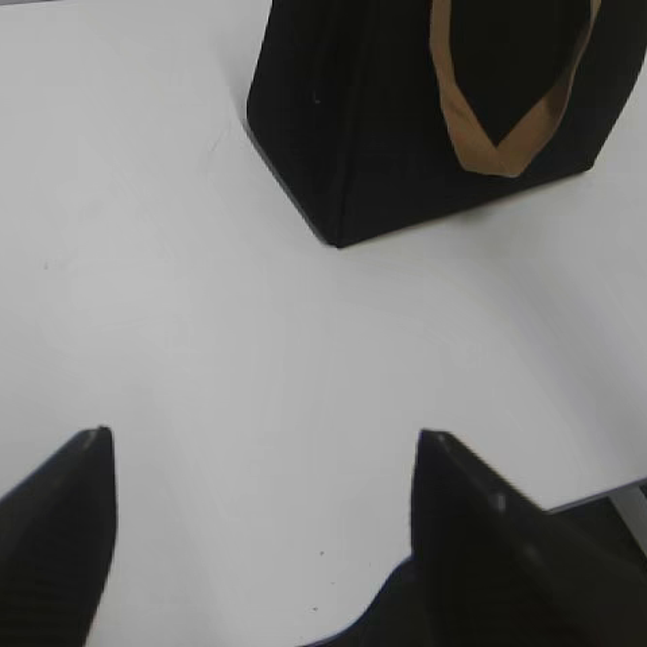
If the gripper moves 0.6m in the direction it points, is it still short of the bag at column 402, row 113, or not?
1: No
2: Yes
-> 1: No
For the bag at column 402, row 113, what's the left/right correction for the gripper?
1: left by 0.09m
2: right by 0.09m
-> 2: right by 0.09m
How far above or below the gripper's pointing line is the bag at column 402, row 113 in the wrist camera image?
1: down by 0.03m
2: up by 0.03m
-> 2: up by 0.03m
